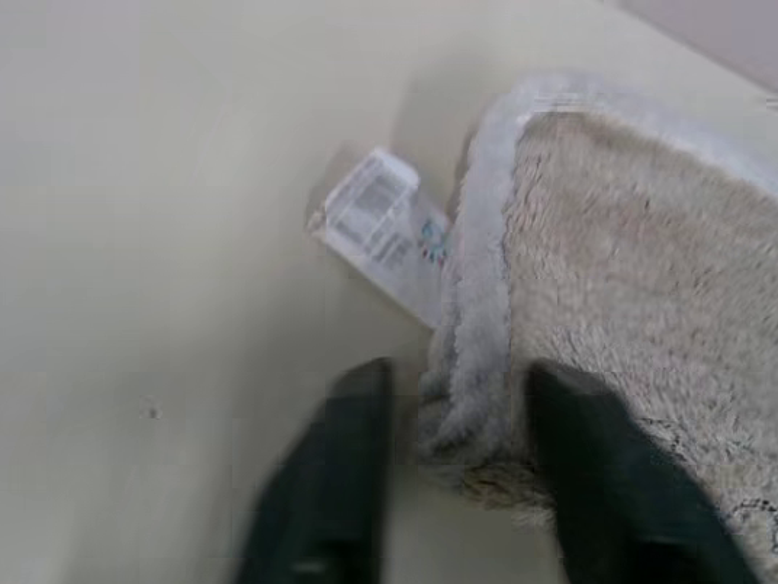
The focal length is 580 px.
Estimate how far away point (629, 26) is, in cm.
17.9
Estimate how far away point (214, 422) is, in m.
0.093
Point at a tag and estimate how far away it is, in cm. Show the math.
Position in the image: (381, 233)
Edges: (339, 182), (441, 266)
Apparent span = √((441 − 339)² + (266 − 182)²) = 132 px
Physical span ≈ 2.8 cm
Distance from the camera = focal length × physical span ÷ apparent span = 580 × 2.8 ÷ 132 = 12.3 cm
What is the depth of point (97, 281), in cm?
9.5
